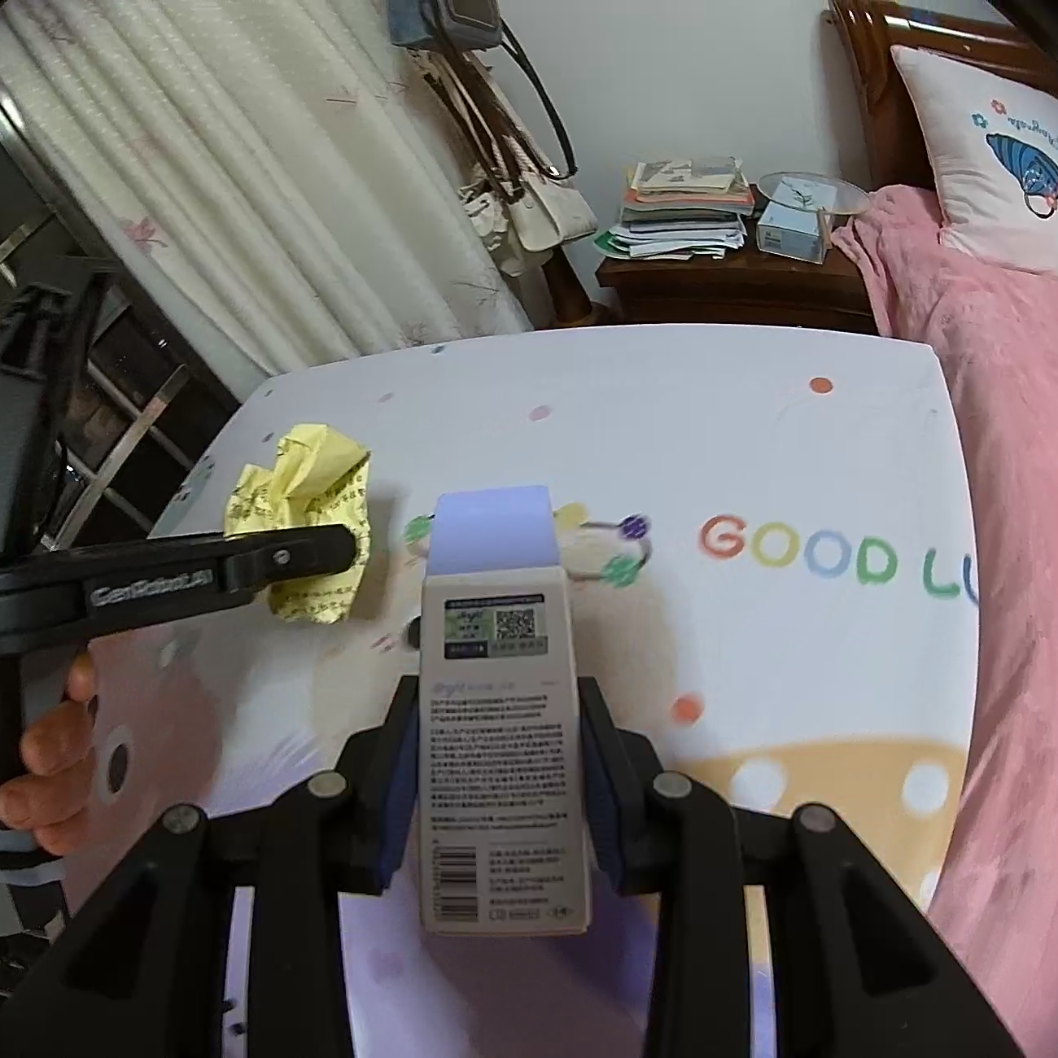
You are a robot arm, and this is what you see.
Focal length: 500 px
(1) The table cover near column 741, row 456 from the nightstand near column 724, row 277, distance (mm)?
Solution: 616 mm
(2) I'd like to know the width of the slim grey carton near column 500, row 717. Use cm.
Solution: 3.5 cm
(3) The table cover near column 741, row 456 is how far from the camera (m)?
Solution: 0.201 m
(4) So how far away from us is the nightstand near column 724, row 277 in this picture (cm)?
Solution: 61.9 cm
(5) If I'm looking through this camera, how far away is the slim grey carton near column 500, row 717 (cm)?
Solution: 10.3 cm
